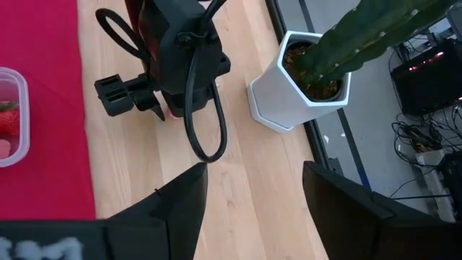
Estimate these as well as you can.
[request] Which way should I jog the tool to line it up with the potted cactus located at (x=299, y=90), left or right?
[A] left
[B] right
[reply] [B] right
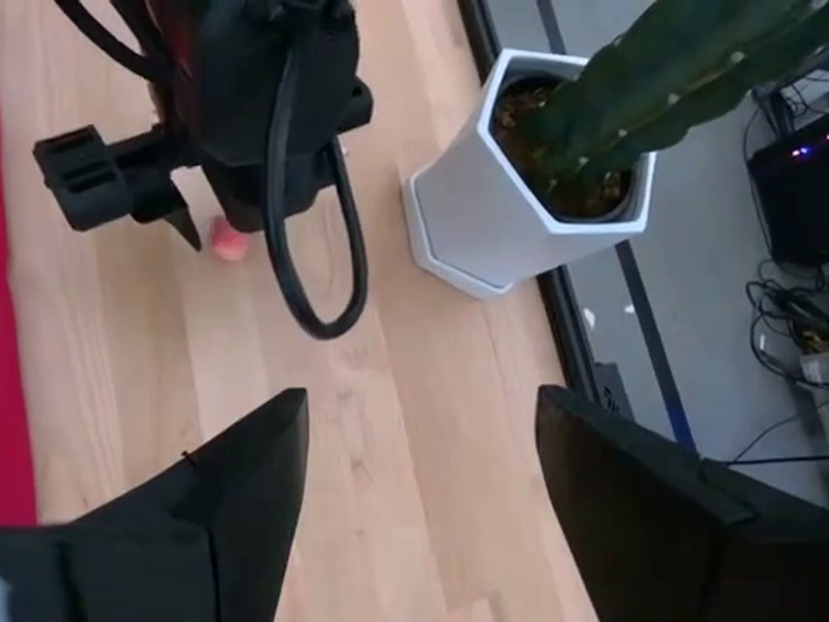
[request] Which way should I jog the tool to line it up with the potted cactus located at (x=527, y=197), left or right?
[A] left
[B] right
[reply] [B] right
